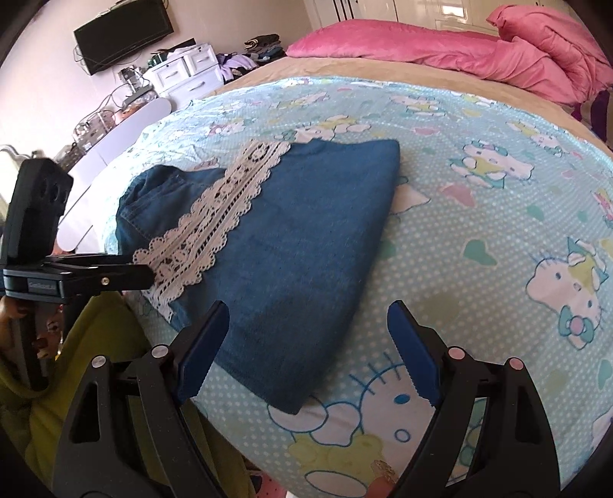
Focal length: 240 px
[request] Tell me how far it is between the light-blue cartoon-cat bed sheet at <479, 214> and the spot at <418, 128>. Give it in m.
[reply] 0.165 meters
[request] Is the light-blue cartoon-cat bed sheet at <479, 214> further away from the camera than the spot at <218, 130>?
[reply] no
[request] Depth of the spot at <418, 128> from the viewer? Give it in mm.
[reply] 261 millimeters
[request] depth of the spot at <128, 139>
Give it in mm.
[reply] 1075 millimeters
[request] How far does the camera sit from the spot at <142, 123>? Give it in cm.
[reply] 111.5 centimeters
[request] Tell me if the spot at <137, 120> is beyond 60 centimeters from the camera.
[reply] yes
